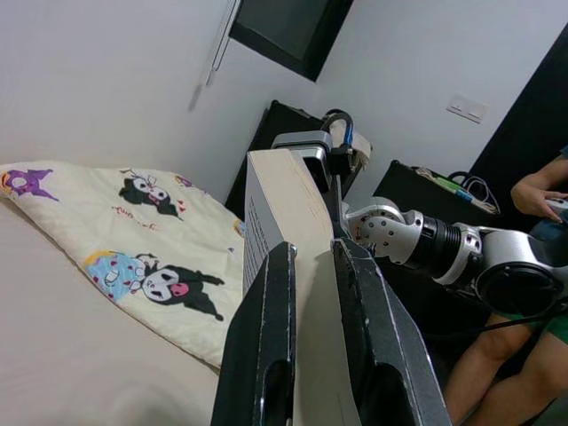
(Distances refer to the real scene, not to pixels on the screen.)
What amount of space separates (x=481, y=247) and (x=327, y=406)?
327 mm

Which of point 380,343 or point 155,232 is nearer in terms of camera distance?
point 380,343

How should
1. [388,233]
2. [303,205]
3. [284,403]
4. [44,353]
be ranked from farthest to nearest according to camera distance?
[44,353], [388,233], [303,205], [284,403]

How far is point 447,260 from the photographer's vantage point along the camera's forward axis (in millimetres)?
346

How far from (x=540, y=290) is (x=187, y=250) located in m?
0.77

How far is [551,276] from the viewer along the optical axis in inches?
12.04

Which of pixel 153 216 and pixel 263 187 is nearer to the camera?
pixel 263 187

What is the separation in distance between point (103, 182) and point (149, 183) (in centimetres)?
16.4

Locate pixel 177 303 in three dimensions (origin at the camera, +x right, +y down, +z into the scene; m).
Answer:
(-0.223, 0.187, 0.718)

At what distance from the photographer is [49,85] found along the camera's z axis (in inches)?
33.29

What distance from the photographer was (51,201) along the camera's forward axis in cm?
78.4

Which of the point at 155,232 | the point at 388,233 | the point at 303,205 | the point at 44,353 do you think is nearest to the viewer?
the point at 303,205

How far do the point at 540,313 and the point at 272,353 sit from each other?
34.6cm

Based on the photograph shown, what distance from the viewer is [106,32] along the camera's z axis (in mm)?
873

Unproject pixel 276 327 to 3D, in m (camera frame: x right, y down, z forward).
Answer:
(-0.002, 0.023, 0.071)

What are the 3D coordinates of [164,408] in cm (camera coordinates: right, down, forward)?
(-18.2, 29.2, 52.4)

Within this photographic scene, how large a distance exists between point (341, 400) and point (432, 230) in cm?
30.1

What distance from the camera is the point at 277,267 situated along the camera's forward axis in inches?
3.47

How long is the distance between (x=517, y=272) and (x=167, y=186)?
3.369 ft

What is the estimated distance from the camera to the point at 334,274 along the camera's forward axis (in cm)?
10.5

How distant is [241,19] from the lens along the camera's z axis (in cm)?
123.1

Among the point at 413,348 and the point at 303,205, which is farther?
the point at 303,205

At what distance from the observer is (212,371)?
2.123ft
